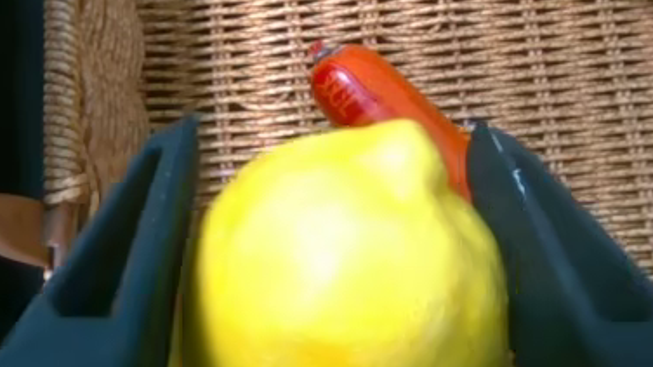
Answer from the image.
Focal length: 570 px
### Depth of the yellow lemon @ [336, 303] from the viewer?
4 in

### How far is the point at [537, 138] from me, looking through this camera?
8 in

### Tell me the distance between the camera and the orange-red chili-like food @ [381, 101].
7 in

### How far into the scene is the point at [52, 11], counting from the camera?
6 in

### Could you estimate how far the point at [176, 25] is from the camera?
8 in

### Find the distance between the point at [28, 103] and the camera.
8 in

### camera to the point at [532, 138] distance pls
8 in

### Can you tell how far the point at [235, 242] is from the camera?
4 in

